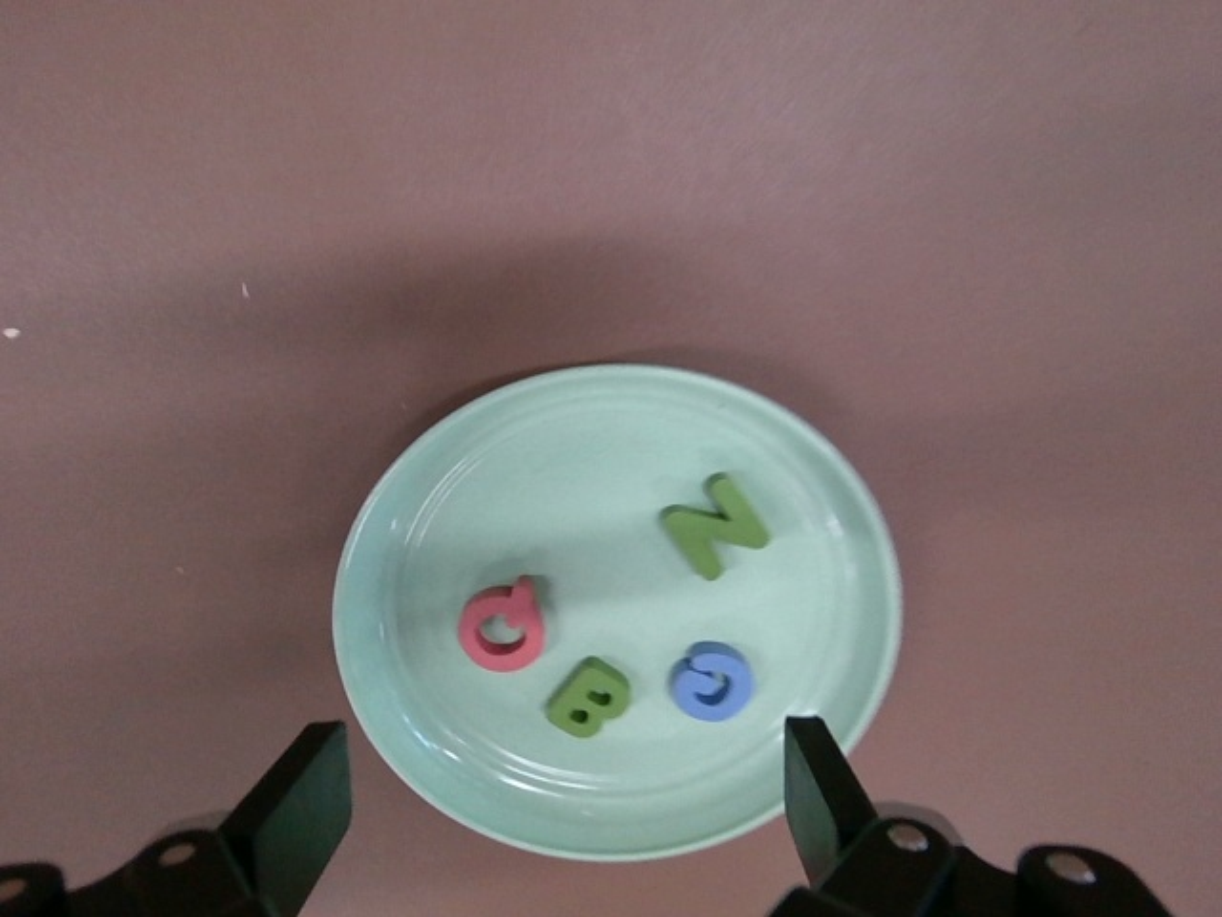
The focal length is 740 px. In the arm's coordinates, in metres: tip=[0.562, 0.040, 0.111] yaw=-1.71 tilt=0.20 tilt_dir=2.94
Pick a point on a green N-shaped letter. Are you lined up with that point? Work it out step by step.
Green N-shaped letter: at (736, 524)
Where the gripper would land: (585, 531)
Offset right in the picture ≈ 0.054 m
Offset up in the picture ≈ 0.004 m
Picture right, in the arm's axes = (cos(yaw), sin(yaw)) = (cos(-1.71), sin(-1.71)) = (-0.139, -0.990)
Picture up, in the arm's axes = (-sin(yaw), cos(yaw)) = (0.990, -0.139)
Move = offset right × picture right + offset up × picture up = 0.054 × (-0.139, -0.990) + 0.004 × (0.990, -0.139) = (-0.004, -0.054) m
Target = tip + move = (0.562, 0.040) + (-0.004, -0.054) = (0.558, -0.014) m
Length of the move = √((-0.004)² + (-0.054)²) = 0.054 m
Lined up (within 0.02 m)? 0.054 ≥ 0.02, so no
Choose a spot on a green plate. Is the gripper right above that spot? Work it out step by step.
Green plate: at (545, 482)
Where the gripper would land: (585, 531)
Offset right in the picture ≈ -0.013 m
Offset up in the picture ≈ 0.019 m
Picture right, in the arm's axes = (cos(yaw), sin(yaw)) = (cos(-1.71), sin(-1.71)) = (-0.139, -0.990)
Picture up, in the arm's axes = (-sin(yaw), cos(yaw)) = (0.990, -0.139)
Move = offset right × picture right + offset up × picture up = -0.013 × (-0.139, -0.990) + 0.019 × (0.990, -0.139) = (0.021, 0.010) m
Target = tip + move = (0.562, 0.040) + (0.021, 0.010) = (0.583, 0.050) m
Length of the move = √(0.021² + 0.010²) = 0.023 m
Lined up (within 0.02 m)? 0.023 ≥ 0.02, so no
